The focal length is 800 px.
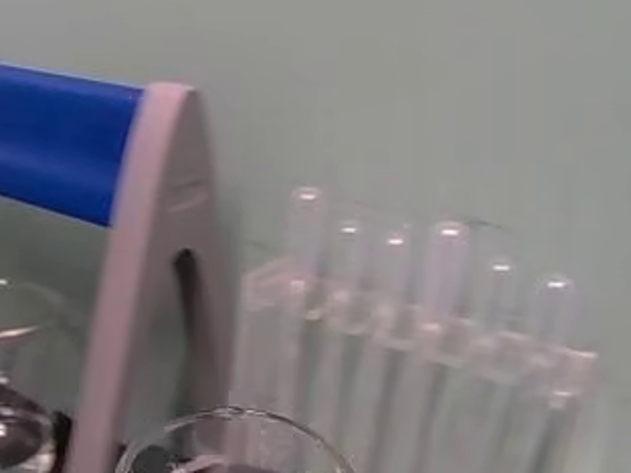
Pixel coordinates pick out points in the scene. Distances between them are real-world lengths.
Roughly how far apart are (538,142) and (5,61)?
358mm

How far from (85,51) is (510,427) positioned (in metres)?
0.33

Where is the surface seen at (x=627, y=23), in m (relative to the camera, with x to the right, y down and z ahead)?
(0.127, -0.088, 0.353)

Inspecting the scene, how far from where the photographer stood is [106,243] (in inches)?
20.62

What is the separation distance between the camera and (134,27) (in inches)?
18.62

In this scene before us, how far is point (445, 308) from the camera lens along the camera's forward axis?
1.177 ft

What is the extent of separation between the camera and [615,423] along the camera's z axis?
391mm

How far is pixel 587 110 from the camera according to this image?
367 millimetres

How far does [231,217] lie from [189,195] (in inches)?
3.53

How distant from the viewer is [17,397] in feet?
1.53

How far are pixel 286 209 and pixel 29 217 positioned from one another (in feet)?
0.70

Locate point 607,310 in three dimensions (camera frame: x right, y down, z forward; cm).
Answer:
(13.0, 3.4, 38.2)

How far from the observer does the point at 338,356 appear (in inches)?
17.83

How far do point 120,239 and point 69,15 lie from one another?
0.672 feet

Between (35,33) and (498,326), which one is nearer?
(498,326)

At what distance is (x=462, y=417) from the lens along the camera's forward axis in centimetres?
42.7

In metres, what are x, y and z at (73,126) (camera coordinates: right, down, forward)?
(-0.120, -0.055, 0.385)

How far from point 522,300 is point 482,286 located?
0.02m

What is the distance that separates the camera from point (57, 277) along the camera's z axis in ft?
1.81
